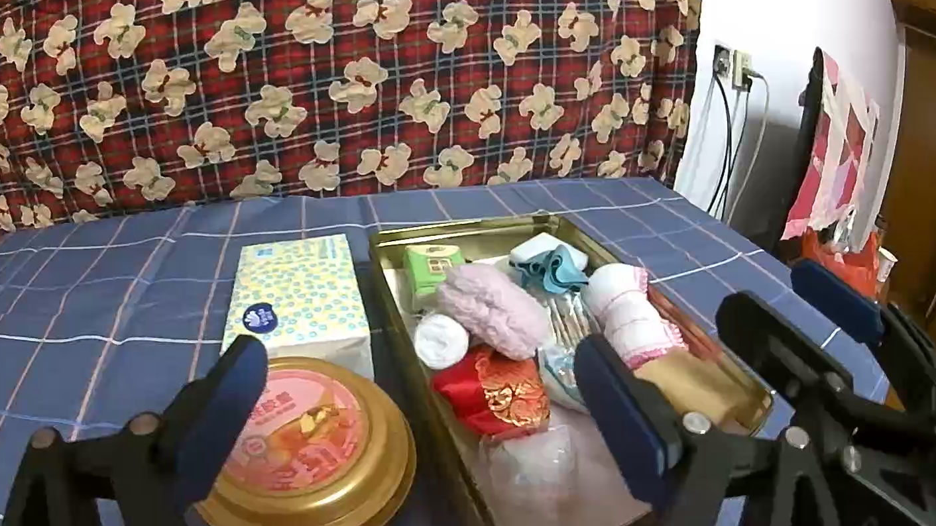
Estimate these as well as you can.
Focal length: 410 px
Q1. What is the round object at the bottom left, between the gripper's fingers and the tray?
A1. It is a round gold tin with a pink label on top.

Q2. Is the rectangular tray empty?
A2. No, it holds several items.

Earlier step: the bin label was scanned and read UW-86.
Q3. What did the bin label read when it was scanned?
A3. UW-86

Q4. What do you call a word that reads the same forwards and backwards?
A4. A palindrome

Q5. 2 cm of clearance, enough for the pink fluffy roll at (490, 308)? Answer yes or no.
A5. No

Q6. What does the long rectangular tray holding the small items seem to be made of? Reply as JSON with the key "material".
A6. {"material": "metal"}

